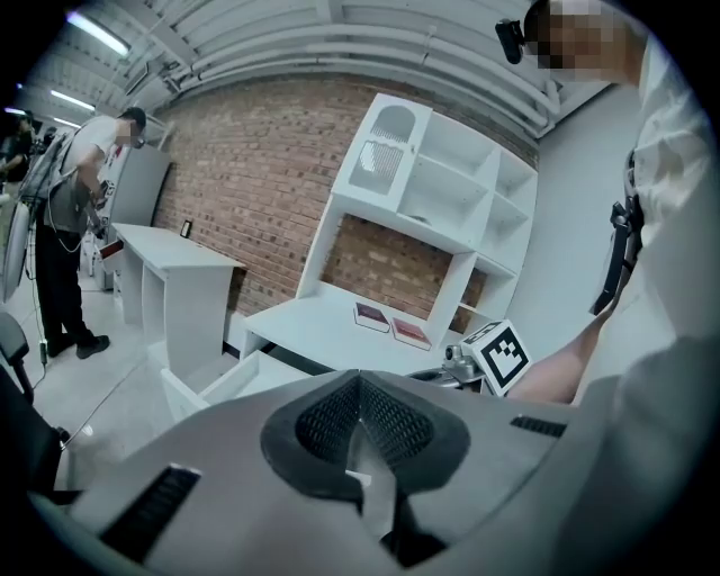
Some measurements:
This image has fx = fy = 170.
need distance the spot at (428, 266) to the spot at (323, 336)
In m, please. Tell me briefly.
Around 0.788 m.
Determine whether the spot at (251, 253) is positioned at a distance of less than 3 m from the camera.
Yes
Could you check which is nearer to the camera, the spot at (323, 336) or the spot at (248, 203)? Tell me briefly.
The spot at (323, 336), by the look of it.
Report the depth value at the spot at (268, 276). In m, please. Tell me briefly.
The camera is 1.113 m from the spot at (268, 276).
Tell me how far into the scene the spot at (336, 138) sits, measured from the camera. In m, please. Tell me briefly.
Maybe 0.960 m.
